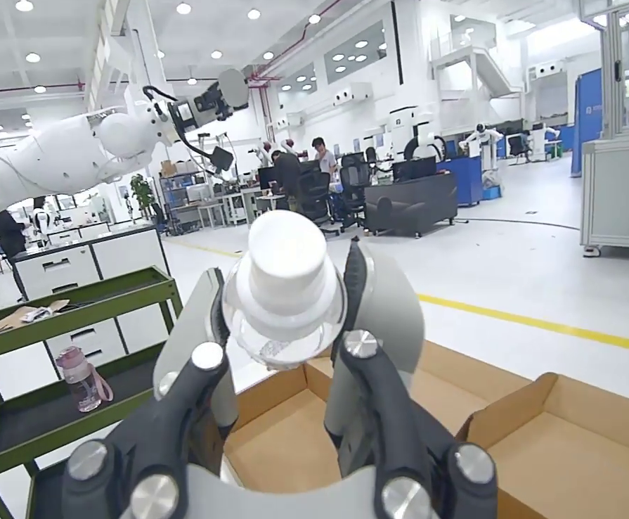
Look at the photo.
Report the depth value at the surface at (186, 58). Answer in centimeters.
Around 635.3cm
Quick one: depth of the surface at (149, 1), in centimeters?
Around 444.9cm
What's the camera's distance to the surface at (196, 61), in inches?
Around 257.1in
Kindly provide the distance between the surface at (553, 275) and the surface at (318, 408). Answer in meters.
Around 2.255m
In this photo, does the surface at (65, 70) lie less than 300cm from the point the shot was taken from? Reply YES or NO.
NO
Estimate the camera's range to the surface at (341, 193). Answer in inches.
Around 180.3in
